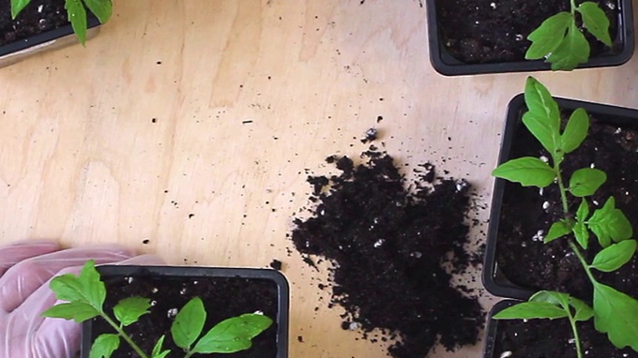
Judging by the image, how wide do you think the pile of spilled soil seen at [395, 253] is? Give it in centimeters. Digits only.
7.4
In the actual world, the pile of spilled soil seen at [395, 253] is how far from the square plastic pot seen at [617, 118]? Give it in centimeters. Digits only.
11.4
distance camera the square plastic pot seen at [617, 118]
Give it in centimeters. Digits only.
50.7
